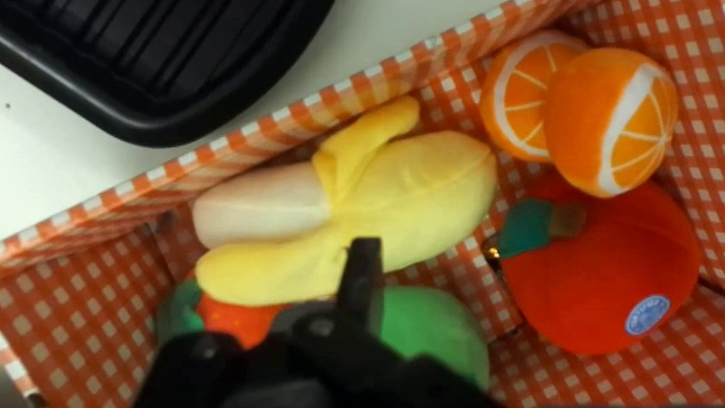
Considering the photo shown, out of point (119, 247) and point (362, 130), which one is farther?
point (119, 247)

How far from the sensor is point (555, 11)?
22.9cm

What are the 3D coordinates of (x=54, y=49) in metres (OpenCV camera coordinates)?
(-0.122, -0.062, 0.277)

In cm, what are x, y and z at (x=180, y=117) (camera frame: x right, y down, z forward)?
(-7.3, -3.5, 27.6)

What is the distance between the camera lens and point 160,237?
303 millimetres

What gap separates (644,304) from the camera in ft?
0.784

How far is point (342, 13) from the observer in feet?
0.963

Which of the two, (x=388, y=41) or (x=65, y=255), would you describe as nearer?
(x=65, y=255)

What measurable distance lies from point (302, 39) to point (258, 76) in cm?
2.3

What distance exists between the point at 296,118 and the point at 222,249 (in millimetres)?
68

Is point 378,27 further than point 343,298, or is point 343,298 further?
point 378,27

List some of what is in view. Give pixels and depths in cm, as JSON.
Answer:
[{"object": "green pear", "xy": [433, 330], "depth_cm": 26.7}]

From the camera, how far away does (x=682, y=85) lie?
0.237 metres

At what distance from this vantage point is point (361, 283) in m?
0.134

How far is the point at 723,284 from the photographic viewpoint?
27.8 centimetres

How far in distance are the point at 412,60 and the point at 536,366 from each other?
6.40 inches

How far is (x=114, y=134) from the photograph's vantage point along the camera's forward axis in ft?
0.908

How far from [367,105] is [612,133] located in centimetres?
9.1
